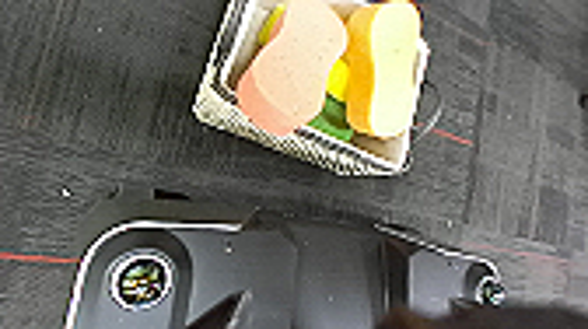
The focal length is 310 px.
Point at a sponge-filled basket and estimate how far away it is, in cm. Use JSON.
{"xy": [344, 159], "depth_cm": 59.9}
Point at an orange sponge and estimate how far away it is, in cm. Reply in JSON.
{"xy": [281, 82], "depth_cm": 42.4}
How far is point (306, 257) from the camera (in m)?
0.455
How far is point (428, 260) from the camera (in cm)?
49.3
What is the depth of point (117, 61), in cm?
54.8
